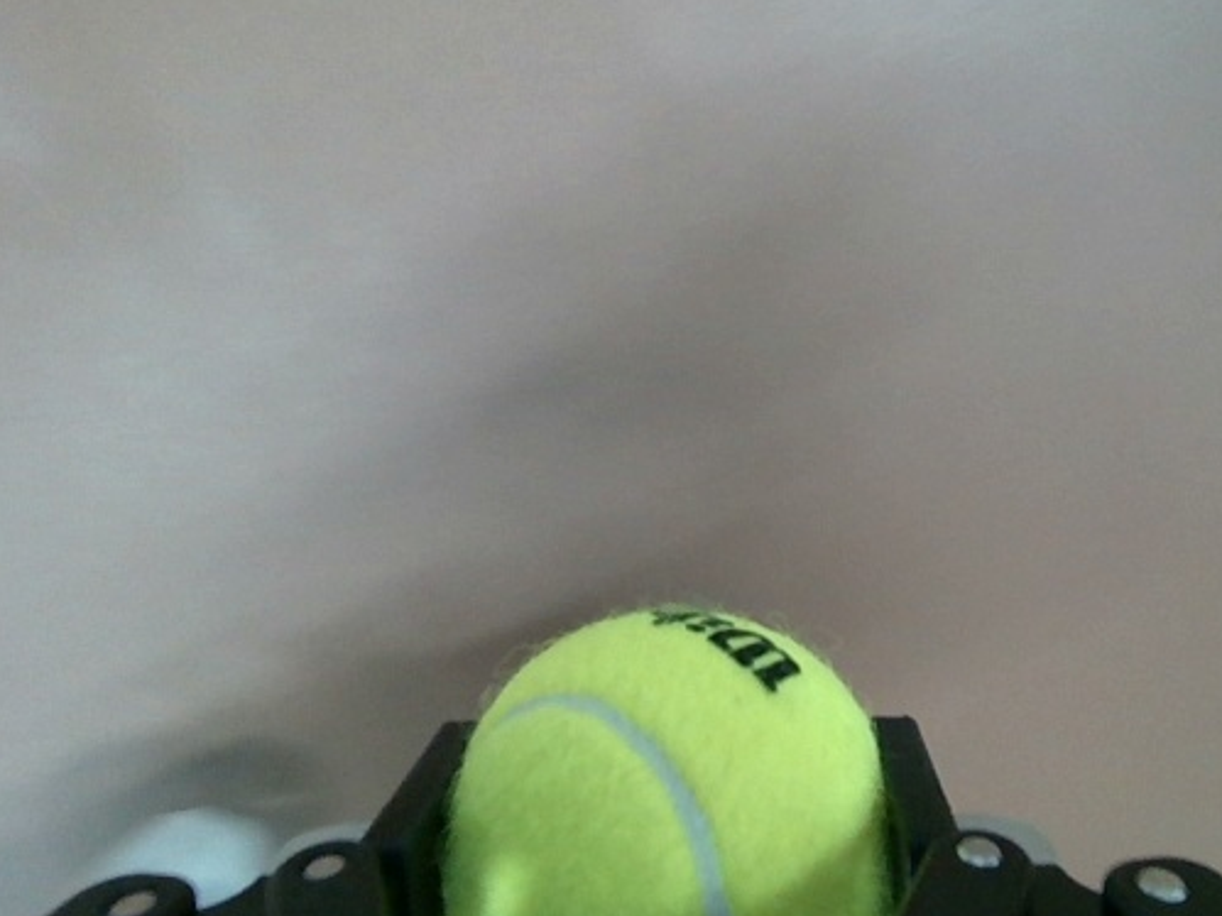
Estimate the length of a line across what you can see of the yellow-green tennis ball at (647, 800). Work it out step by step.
Real size ≈ 6.1 cm
Endpoints: (451, 800), (882, 800)
Size in the image = 882 − 451 = 431 px
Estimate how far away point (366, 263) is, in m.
0.432
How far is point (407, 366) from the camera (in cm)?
44.8
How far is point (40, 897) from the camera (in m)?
0.606
